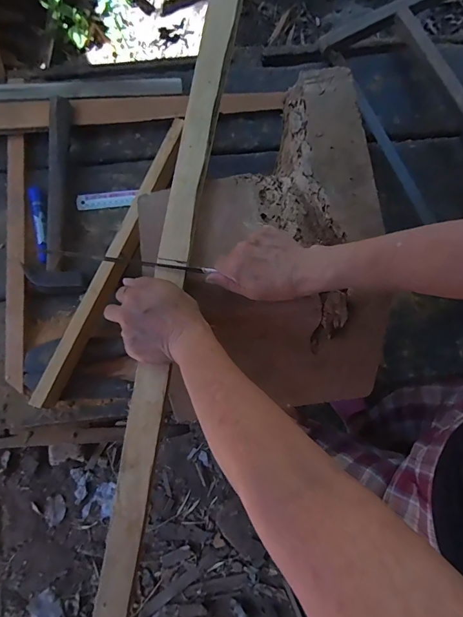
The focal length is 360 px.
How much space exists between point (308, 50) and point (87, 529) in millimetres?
1412

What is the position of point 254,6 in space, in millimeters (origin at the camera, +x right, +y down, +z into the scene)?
(102, -1253, 1545)

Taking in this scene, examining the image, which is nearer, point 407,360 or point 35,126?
point 407,360

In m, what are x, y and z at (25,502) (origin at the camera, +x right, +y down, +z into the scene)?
(-0.618, 0.592, 1.116)

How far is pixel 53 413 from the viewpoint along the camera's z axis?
0.58 meters

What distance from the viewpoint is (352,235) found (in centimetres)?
46.9

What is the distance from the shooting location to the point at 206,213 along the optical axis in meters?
0.48

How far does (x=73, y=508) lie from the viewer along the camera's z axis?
1.14 m

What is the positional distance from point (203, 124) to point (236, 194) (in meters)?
0.10

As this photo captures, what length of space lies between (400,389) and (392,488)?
1.158 feet

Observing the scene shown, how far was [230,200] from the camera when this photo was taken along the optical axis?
486 mm

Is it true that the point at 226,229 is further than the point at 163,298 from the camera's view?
Yes

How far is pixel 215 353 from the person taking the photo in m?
0.34

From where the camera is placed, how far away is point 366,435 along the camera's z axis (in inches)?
42.54

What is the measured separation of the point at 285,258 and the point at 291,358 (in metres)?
0.17

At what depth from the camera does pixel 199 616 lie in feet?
3.62

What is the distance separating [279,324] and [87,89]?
57.0 centimetres

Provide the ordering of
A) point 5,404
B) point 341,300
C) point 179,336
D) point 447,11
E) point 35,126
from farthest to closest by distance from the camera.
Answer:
point 447,11, point 35,126, point 5,404, point 341,300, point 179,336

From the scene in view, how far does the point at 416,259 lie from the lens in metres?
0.34

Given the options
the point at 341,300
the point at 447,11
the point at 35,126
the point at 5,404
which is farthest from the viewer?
the point at 447,11

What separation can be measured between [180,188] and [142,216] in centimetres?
6.2

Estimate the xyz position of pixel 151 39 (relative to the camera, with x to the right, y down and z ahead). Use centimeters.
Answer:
(-31.4, -107.6, 151.5)

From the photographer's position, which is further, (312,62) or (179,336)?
(312,62)
